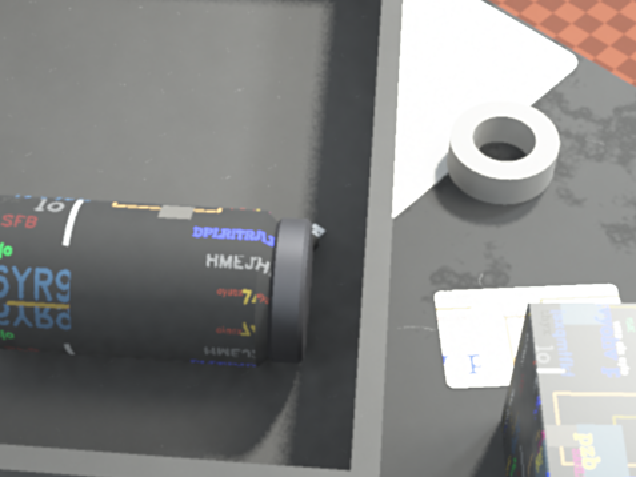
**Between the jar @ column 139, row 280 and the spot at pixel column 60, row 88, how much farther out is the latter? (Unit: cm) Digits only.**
16.2

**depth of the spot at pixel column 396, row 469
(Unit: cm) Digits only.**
57.3

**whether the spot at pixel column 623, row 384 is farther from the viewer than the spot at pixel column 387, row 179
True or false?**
False.

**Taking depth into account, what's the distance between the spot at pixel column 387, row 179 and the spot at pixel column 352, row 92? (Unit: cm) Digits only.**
14.6

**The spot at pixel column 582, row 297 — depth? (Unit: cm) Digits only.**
63.2

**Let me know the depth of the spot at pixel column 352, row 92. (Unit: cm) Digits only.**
71.3

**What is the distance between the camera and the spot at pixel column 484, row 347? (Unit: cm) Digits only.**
61.3

